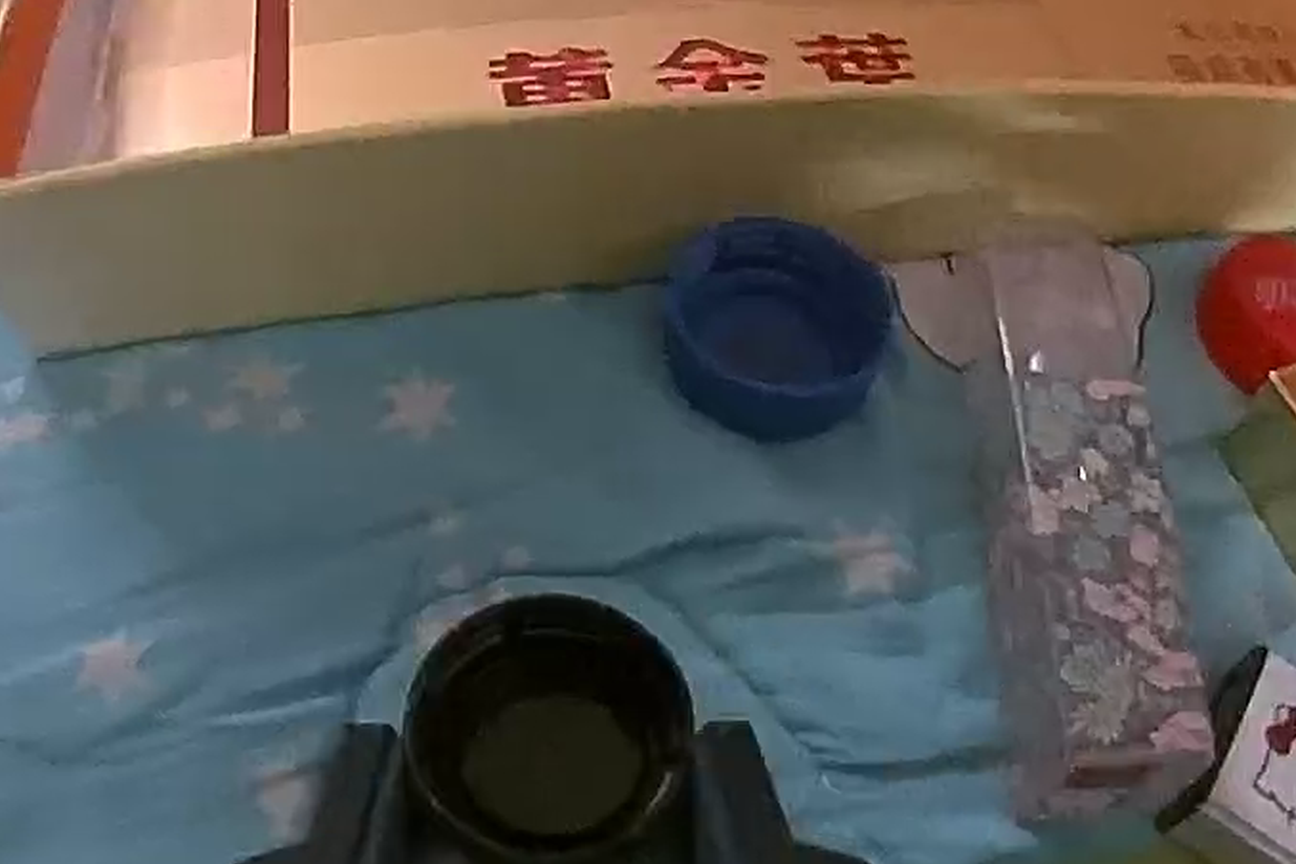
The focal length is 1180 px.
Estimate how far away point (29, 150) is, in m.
0.158
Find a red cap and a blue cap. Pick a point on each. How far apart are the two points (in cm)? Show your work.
Red cap: at (1272, 306), depth: about 15.2 cm
Blue cap: at (773, 316), depth: about 15.5 cm
Offset across the image: about 7.9 cm
Depth offset = 15.5 - 15.2 = 0.3 cm
Total distance = sqrt(offset across the image^2 + depth offset^2) = sqrt(7.9^2 + 0.3^2) = 7.9 cm
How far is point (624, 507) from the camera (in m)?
0.146
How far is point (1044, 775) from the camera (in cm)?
11.7
